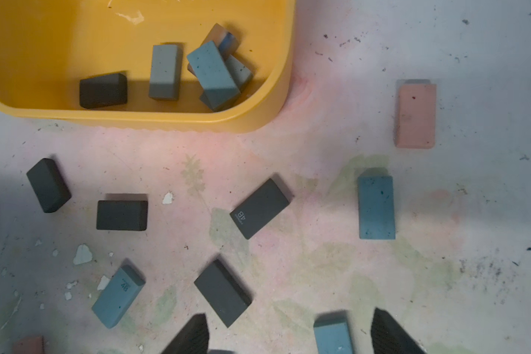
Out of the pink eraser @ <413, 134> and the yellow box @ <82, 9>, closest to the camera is the pink eraser.
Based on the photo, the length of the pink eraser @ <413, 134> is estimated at 46 mm.
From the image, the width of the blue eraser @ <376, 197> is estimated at 25 mm.
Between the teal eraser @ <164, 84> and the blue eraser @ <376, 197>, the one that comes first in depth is the blue eraser.
